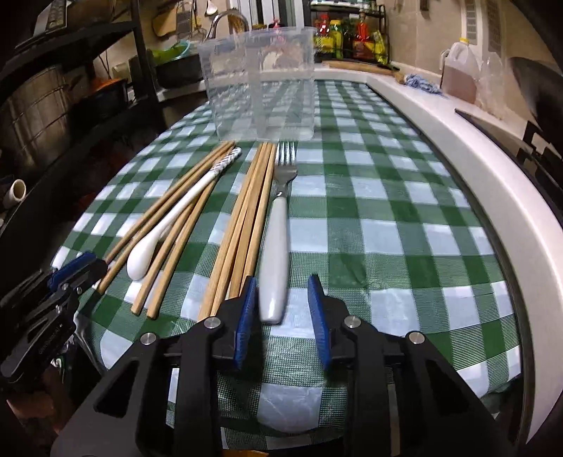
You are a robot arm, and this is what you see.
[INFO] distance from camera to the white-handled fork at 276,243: 145 mm
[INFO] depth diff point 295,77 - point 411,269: 83 mm
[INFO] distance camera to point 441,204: 170 mm
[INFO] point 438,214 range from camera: 161 mm
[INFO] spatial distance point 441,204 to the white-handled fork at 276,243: 167 mm
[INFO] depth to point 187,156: 268 mm
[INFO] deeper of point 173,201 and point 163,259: Point 173,201
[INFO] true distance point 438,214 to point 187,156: 308 mm
